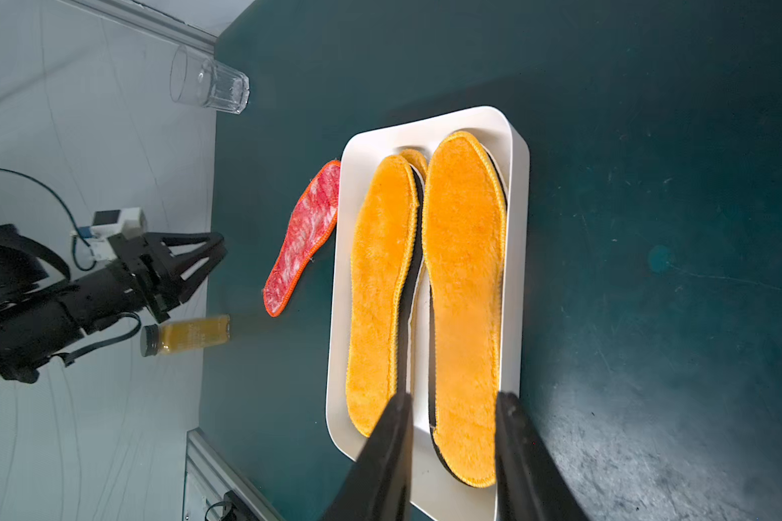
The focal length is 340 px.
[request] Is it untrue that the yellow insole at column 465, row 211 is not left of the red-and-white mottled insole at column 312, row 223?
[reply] No.
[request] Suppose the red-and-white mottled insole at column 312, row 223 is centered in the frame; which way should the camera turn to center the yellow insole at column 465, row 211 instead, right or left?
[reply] Right.
